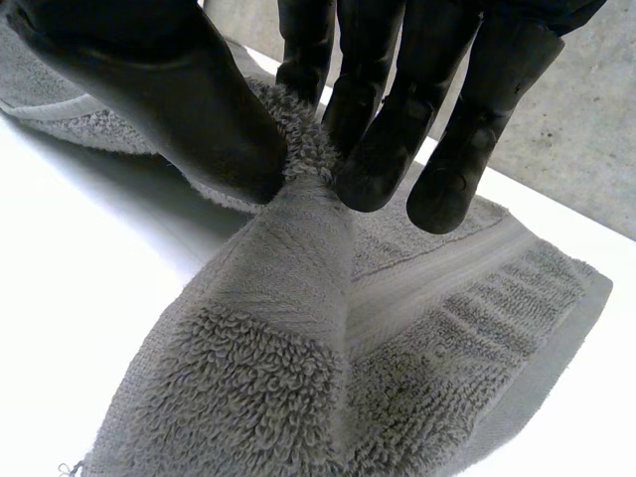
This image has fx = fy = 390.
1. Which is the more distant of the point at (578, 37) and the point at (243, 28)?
the point at (243, 28)
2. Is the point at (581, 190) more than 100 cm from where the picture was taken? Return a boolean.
false
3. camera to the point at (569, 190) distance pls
about 55.7 cm
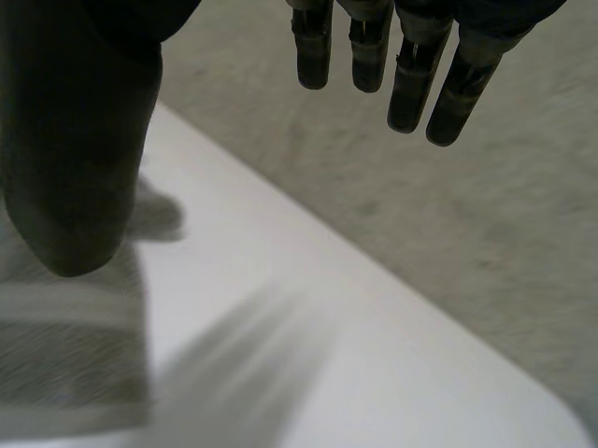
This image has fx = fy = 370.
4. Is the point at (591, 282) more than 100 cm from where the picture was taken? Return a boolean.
false
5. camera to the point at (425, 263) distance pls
about 61.9 cm
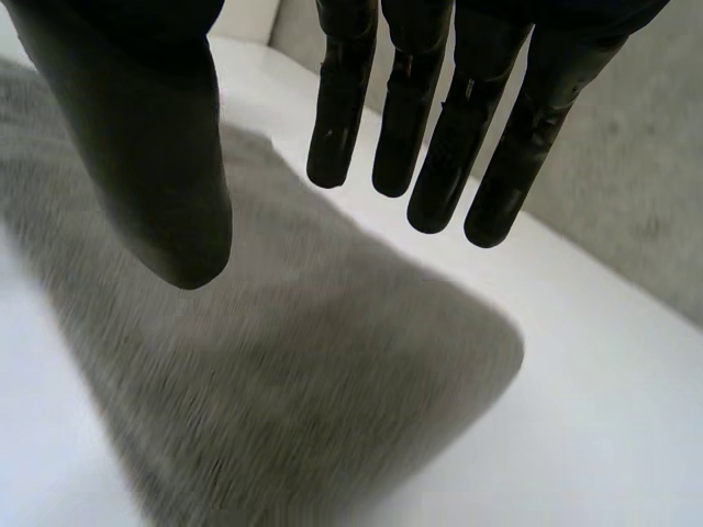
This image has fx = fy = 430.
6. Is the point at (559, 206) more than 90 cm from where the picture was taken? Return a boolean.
false
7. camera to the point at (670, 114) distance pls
about 51.4 cm
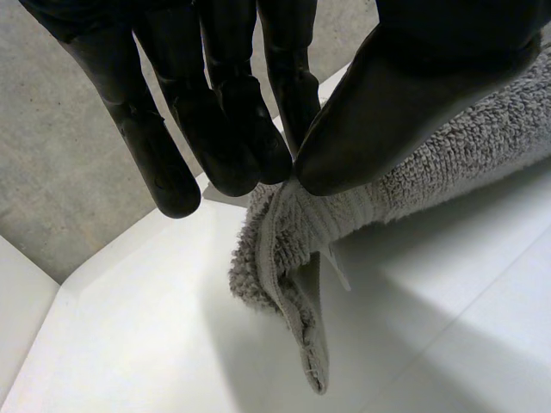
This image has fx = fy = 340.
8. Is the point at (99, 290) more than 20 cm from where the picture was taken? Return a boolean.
true
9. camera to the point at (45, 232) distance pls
about 55.0 cm
